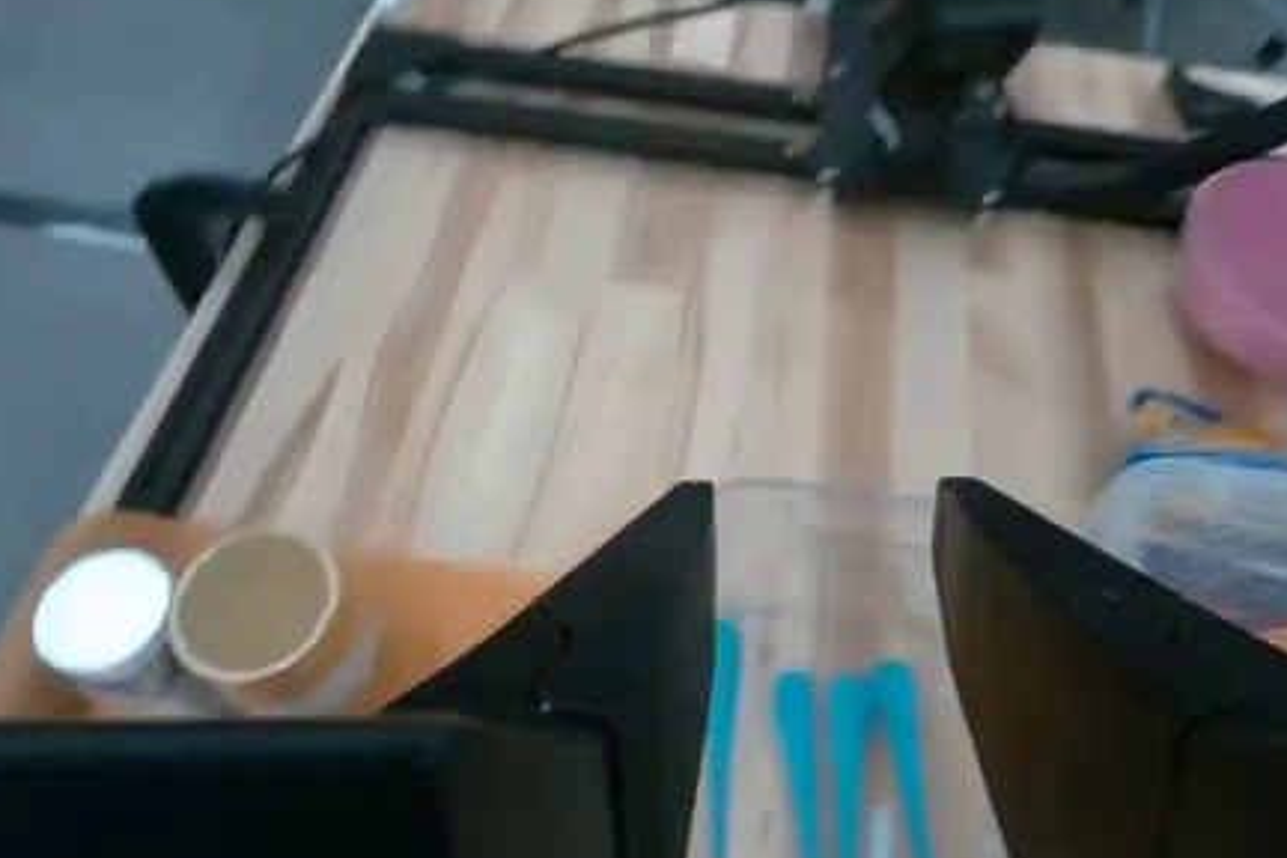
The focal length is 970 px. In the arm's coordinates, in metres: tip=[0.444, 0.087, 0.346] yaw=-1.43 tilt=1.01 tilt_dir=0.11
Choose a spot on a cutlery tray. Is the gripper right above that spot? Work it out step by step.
Cutlery tray: at (820, 525)
Spot straight below the gripper: below the picture
Offset right in the picture: about 0.042 m
Offset up in the picture: about 0.190 m
Picture right, in the arm's axes = (cos(yaw), sin(yaw)) = (cos(-1.43), sin(-1.43)) = (0.140, -0.990)
Picture up, in the arm's axes = (-sin(yaw), cos(yaw)) = (0.990, 0.140)
Move = offset right * picture right + offset up * picture up = 0.042 * (0.140, -0.990) + 0.190 * (0.990, 0.140) = (0.194, -0.015) m
Target = tip + move = (0.444, 0.087) + (0.194, -0.015) = (0.638, 0.072) m
Distance to move = sqrt(0.194^2 + (-0.015)^2) = 0.195 m
Lined up (within 0.02 m)? 0.195 >= 0.02, so no
